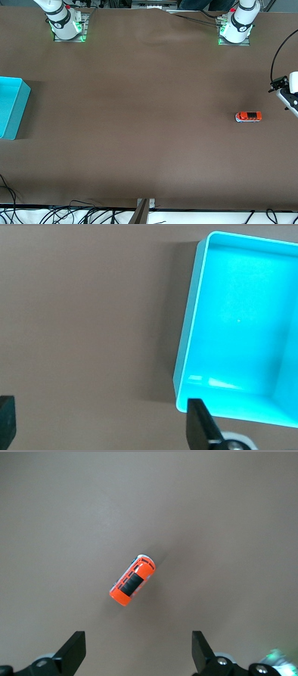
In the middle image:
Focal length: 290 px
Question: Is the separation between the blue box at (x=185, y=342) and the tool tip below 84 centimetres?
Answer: yes

